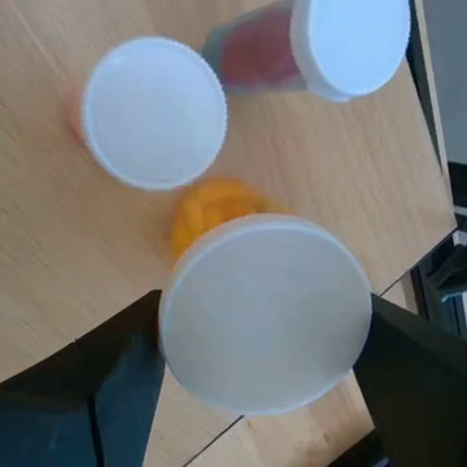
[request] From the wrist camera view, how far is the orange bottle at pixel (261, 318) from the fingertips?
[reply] About 2.3 centimetres.
